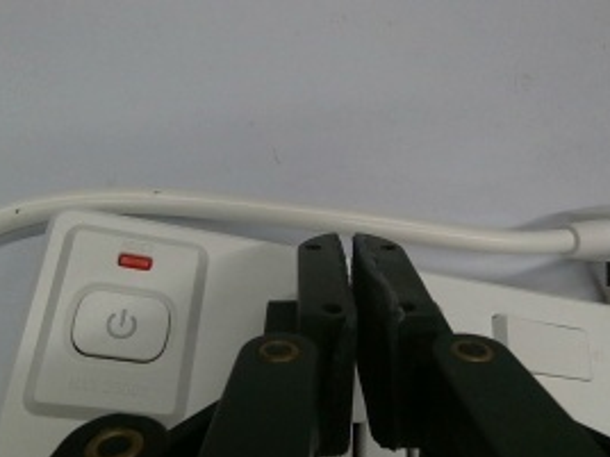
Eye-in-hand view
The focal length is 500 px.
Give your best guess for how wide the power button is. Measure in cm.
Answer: The real-world width of the power button is close to 2 centimeters.
